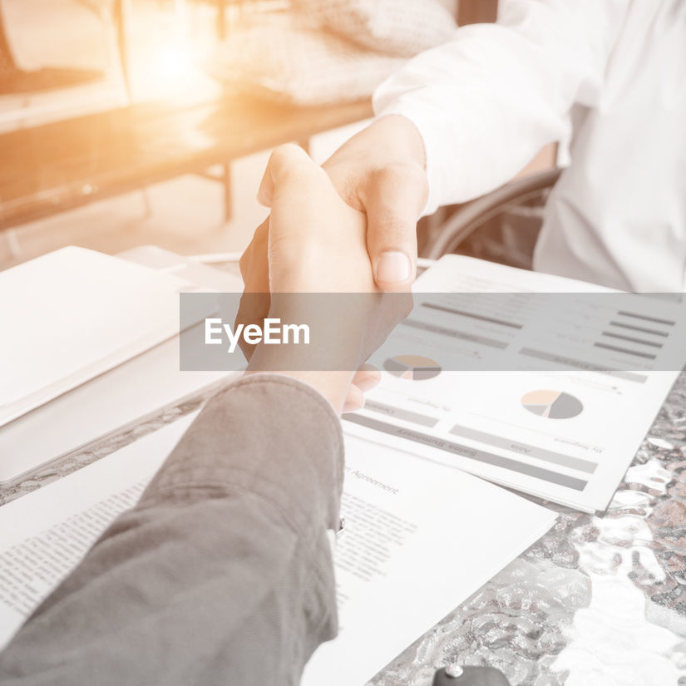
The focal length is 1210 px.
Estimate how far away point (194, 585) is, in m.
0.489
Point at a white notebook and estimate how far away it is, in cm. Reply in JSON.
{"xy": [12, 337], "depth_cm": 76.2}
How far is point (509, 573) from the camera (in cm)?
64.6
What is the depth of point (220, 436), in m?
0.538
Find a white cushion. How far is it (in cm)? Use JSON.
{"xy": [301, 66], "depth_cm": 162.0}
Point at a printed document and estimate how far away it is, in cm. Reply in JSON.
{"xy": [528, 377], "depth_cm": 80.7}
